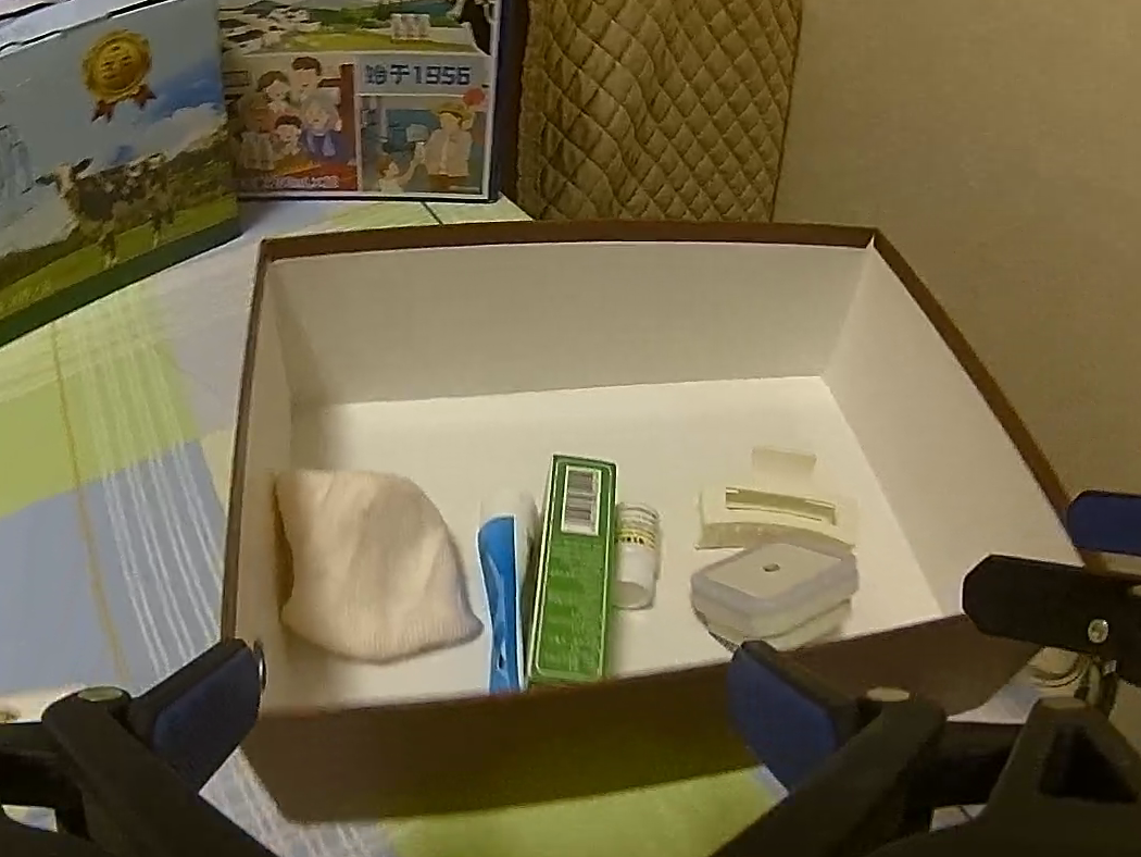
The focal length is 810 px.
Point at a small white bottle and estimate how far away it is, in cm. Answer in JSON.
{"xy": [637, 555], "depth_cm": 37.9}
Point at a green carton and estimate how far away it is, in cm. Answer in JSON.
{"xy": [573, 573], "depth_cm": 33.4}
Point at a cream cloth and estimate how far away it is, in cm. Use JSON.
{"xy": [370, 561], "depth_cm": 35.1}
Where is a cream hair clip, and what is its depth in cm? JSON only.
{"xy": [778, 508], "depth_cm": 41.1}
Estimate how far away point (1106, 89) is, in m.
0.545
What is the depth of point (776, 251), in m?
0.424
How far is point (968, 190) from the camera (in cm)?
73.6
